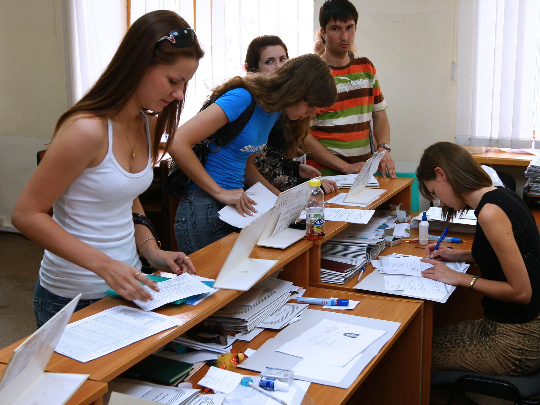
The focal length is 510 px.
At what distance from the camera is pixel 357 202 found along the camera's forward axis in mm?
2422

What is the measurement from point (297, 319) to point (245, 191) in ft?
2.24

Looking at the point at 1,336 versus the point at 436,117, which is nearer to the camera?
the point at 1,336

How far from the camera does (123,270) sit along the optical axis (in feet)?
3.85

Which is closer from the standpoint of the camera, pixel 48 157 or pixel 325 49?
pixel 48 157

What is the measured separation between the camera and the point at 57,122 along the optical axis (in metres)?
1.26

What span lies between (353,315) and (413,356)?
0.37 m

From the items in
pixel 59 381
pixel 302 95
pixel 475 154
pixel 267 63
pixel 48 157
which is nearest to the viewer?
pixel 59 381

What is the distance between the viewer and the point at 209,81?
4.35 m

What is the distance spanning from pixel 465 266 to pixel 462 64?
2.10 meters

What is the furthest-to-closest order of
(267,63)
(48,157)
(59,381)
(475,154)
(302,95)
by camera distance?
(475,154), (267,63), (302,95), (48,157), (59,381)

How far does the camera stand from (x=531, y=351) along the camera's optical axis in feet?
5.90

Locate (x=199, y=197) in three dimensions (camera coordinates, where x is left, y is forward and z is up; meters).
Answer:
(0.28, 2.00, 0.02)

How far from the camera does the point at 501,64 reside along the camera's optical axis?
365cm

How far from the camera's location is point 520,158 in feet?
12.1

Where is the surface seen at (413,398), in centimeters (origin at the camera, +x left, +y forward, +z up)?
(-53, 189, -73)

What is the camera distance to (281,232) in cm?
194

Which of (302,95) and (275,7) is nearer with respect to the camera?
(302,95)

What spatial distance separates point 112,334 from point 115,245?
0.31 metres

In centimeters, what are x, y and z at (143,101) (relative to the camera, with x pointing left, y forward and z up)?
(33, 134, 27)

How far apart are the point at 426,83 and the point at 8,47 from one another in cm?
379

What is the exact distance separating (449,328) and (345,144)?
1406mm

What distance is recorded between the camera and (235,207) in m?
2.01
